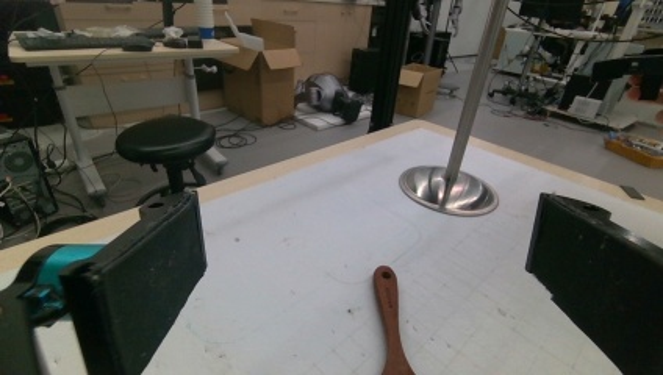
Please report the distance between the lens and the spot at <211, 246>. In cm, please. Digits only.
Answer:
37.7
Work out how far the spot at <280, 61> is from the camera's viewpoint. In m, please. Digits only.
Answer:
2.231
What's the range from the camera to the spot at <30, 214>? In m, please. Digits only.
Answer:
1.325
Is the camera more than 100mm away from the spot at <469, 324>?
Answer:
Yep
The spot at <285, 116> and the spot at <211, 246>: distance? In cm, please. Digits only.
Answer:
226.5
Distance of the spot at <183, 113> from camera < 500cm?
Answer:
Yep
